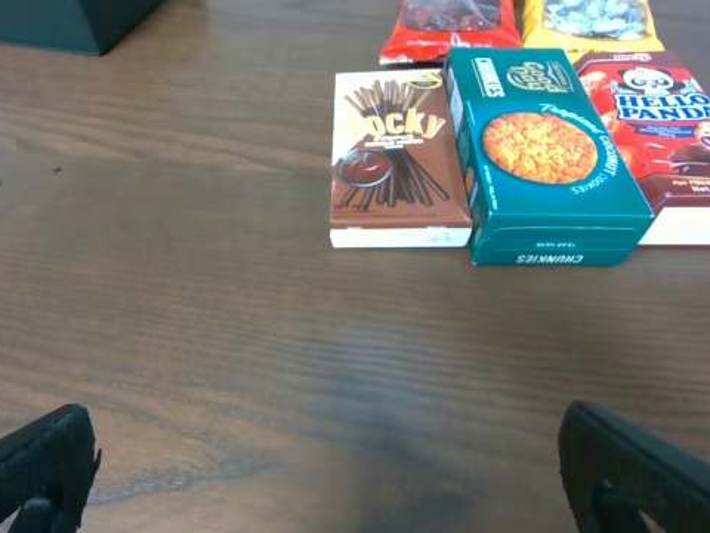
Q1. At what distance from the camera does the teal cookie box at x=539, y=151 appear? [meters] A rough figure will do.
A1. It's about 0.26 metres away.

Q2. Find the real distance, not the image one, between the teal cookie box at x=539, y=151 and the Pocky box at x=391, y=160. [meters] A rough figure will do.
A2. Roughly 0.08 metres.

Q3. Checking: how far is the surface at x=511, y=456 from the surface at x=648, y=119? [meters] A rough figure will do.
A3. I get 0.21 metres.

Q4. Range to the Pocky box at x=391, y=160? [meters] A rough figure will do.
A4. I'd say 0.28 metres.

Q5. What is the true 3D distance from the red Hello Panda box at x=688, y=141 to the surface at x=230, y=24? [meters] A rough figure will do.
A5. Looks like 0.37 metres.

